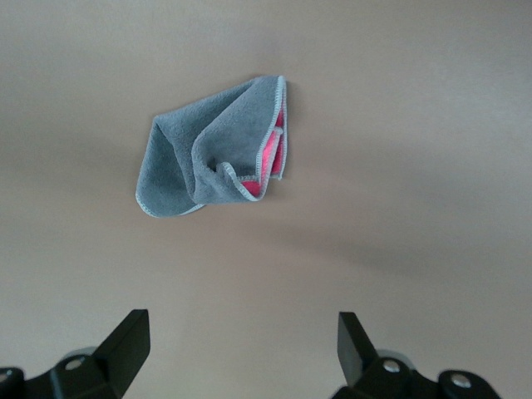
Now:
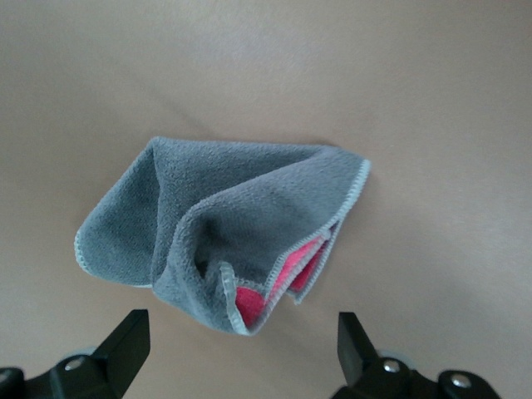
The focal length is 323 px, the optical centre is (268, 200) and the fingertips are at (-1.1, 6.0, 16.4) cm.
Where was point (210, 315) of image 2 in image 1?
[227, 189]
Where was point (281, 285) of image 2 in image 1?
[266, 172]
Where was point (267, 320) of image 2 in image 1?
[265, 193]
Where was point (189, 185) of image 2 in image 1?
[188, 135]
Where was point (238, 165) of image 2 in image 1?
[211, 111]
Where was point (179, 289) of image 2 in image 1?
[207, 186]
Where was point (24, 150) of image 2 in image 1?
[80, 161]
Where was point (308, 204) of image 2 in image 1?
[255, 114]
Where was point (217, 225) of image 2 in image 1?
[212, 146]
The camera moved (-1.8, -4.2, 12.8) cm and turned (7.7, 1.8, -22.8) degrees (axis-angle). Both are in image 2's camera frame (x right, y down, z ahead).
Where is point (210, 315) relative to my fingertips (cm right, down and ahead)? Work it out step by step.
Same point in image 1: (227, 189)
Lens distortion: small
Corrected for the turn = (227, 189) rotated by (-7.7, -1.8, 22.8) degrees = (216, 214)
Disparity in y = 214 − 315 = -101 px
Pixels from centre = 214 − 200 = 14 px
Depth = (focal length × move down − pixels from centre × move ahead) / disparity = (323 × (-4.2) − 14 × 12.8) / (-101) = (-1356.6 − 179.2) / (-101) = -1535.8 / (-101) = 15.2 cm
Right of the camera = (x − centre x) × depth / focal length = (210 − 268) × 15.2 / 323 = -2.7 cm
Down from the camera = (y − centre y) × depth / focal length = (315 − 200) × 15.2 / 323 = 5.4 cm
Offset = (right, down, depth) − fingertips = (-2.7, 5.4, 15.2) − (-1.1, 6.0, 16.4) = (-1.6, -0.6, -1.2) cm
Is that point where the fingertips would close? yes
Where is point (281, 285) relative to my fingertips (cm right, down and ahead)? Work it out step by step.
Same point in image 1: (266, 172)
Lens distortion: small
Corrected for the turn = (266, 172) rotated by (-7.7, -1.8, 22.8) degrees = (259, 214)
Disparity in y = 214 − 285 = -71 px
Pixels from centre = 214 − 200 = 14 px
Depth = (focal length × move down − pixels from centre × move ahead) / disparity = (323 × (-4.2) − 14 × 12.8) / (-71) = (-1356.6 − 179.2) / (-71) = -1535.8 / (-71) = 21.6 cm
Right of the camera = (x − centre x) × depth / focal length = (281 − 268) × 21.6 / 323 = 0.9 cm
Down from the camera = (y − centre y) × depth / focal length = (285 − 200) × 21.6 / 323 = 5.7 cm
Offset = (right, down, depth) − fingertips = (0.9, 5.7, 21.6) − (-1.1, 6.0, 16.4) = (2.0, -0.3, 5.2) cm
Is that point where the fingertips would close? no
